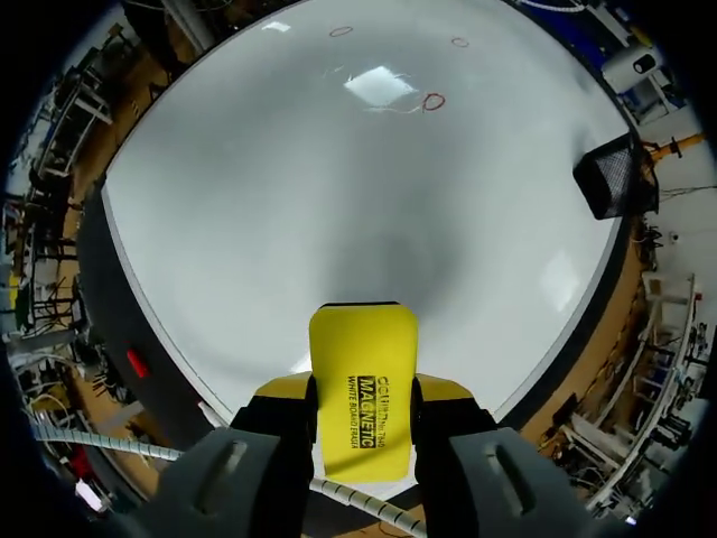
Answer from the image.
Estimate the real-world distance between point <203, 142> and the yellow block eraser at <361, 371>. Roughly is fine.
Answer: approx. 25 cm
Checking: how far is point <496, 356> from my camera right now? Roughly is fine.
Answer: approx. 18 cm
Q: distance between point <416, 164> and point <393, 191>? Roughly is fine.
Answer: approx. 3 cm
